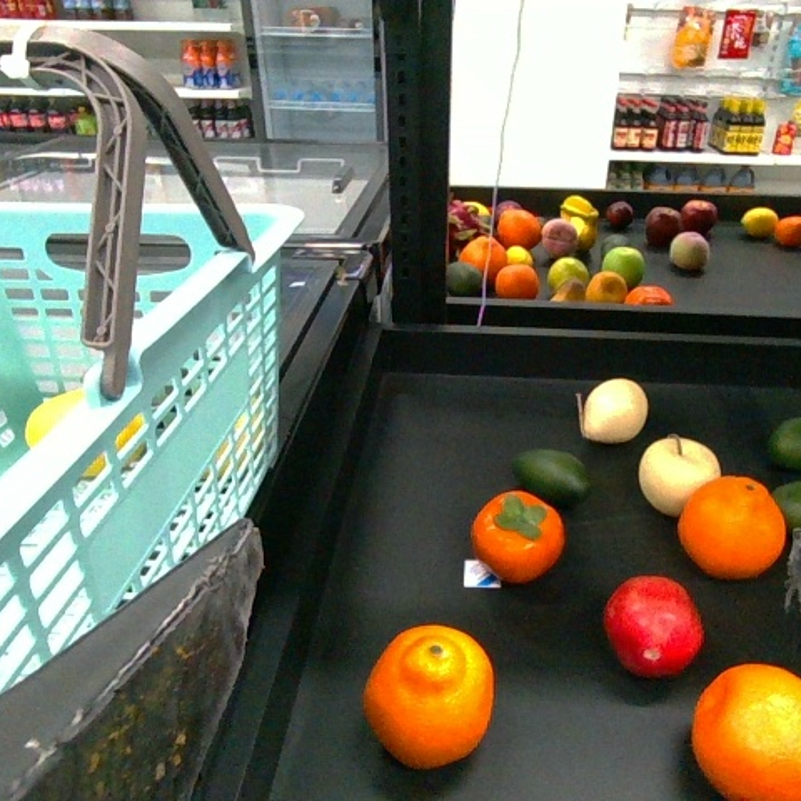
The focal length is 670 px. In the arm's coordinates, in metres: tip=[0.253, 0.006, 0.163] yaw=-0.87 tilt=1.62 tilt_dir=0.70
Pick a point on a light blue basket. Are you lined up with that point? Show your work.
Light blue basket: pixel (44, 546)
Where the gripper would land, going straight down: below the picture
Offset right in the picture ≈ -0.155 m
Offset up in the picture ≈ 0.105 m
Picture right, in the arm's axes = (cos(yaw), sin(yaw)) = (cos(-0.87), sin(-0.87)) = (0.645, -0.764)
Picture up, in the arm's axes = (-sin(yaw), cos(yaw)) = (0.764, 0.645)
Move = offset right × picture right + offset up × picture up = -0.155 × (0.645, -0.764) + 0.105 × (0.764, 0.645) = (-0.020, 0.186) m
New position = tip + move = (0.253, 0.006) + (-0.020, 0.186) = (0.233, 0.192) m
Length of the move = √((-0.020)² + 0.186²) = 0.187 m
Lined up (within 0.02 m)? 0.187 ≥ 0.02, so no
